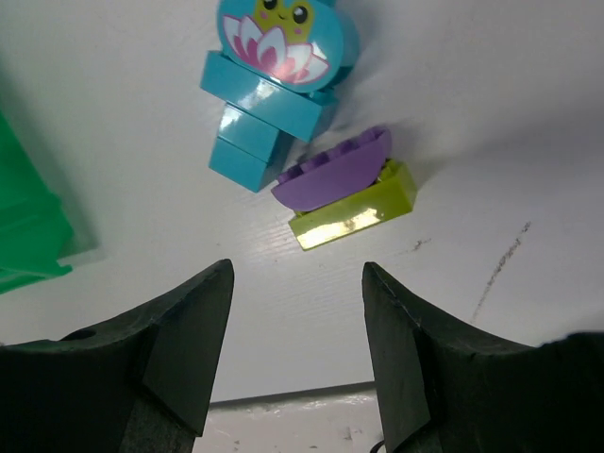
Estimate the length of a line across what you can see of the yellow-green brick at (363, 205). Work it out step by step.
True span ≈ 6.9 cm
Edge pixels: (298, 243), (411, 178)
Span in the image = √((411 - 298)² + (243 - 178)²) = 130 px
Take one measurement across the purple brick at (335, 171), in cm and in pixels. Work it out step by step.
True span ≈ 2.5 cm
Edge pixels: (325, 151), (347, 196)
Span in the image = √((347 - 325)² + (196 - 151)²) = 50 px
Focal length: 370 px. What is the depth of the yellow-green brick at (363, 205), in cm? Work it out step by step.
Distance = focal length · true span / span in the image = 370 · 6.9 / 130 = 19.6 cm
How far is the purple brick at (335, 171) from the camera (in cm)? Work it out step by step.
Distance = focal length · true span / span in the image = 370 · 2.5 / 50 = 18.5 cm
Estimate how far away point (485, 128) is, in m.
0.18
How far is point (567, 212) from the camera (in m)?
0.18
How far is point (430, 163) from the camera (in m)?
0.20
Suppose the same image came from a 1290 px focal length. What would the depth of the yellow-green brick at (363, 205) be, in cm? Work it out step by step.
Distance = focal length · true span / span in the image = 1290 · 6.9 / 130 = 68.5 cm
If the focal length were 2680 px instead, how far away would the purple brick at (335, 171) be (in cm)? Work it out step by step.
Distance = focal length · true span / span in the image = 2680 · 2.5 / 50 = 134.0 cm
